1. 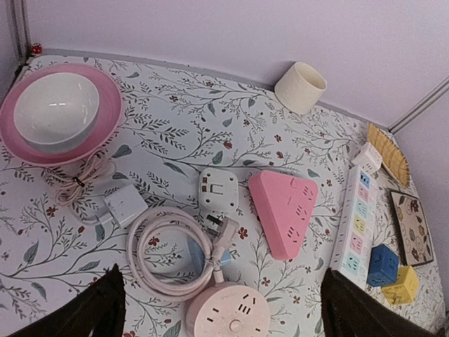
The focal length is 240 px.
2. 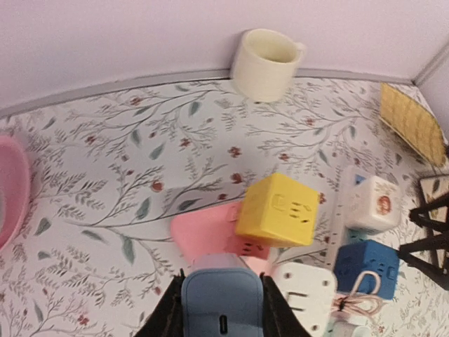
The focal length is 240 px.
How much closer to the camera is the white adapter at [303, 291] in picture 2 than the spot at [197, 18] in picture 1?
22 centimetres
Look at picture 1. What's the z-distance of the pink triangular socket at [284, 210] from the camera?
33 centimetres
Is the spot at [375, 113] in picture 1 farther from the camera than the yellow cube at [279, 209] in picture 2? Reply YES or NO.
YES
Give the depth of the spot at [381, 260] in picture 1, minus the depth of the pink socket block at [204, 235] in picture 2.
10 centimetres
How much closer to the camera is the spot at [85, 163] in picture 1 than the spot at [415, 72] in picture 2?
22 centimetres
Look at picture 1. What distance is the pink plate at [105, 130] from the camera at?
30 centimetres
